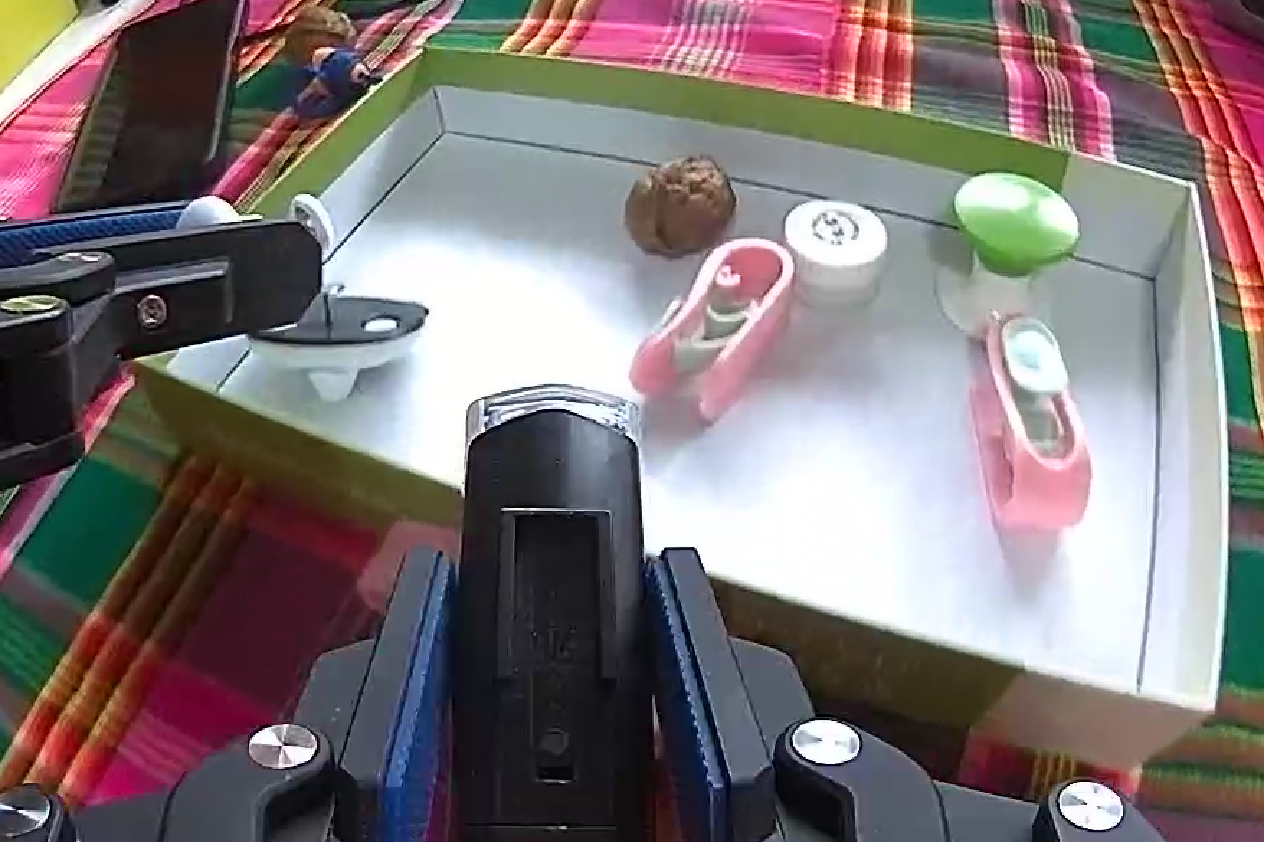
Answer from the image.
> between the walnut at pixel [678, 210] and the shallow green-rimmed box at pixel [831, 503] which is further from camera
the walnut
